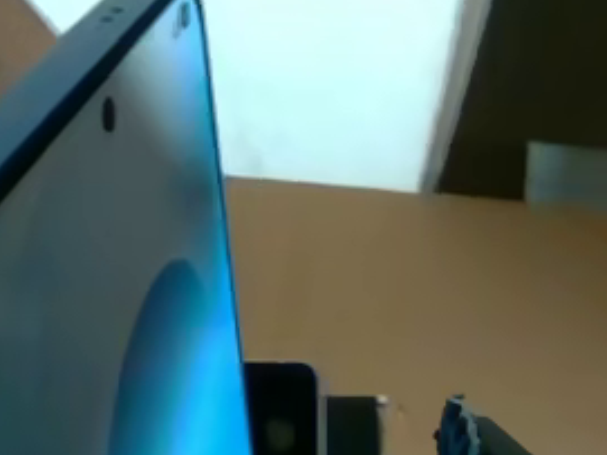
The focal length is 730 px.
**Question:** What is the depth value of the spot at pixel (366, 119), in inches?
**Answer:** 31.0 in.

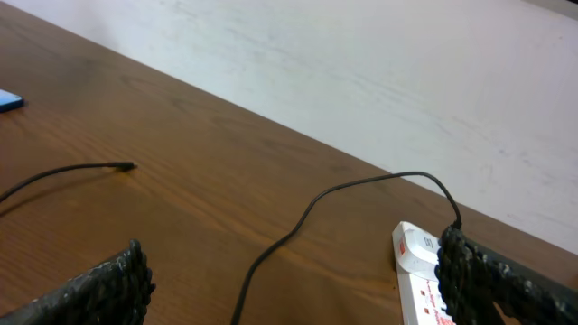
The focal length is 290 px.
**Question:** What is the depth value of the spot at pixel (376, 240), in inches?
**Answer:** 15.9 in.

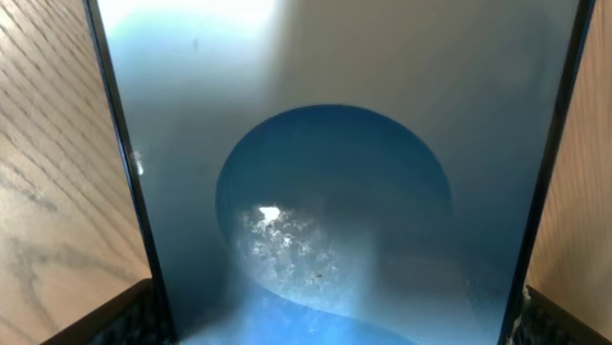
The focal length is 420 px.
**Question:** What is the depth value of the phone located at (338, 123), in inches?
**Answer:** 2.8 in.

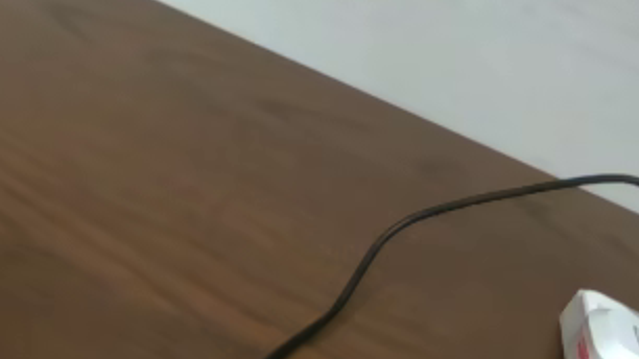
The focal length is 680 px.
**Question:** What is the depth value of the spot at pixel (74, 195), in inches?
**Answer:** 14.7 in.

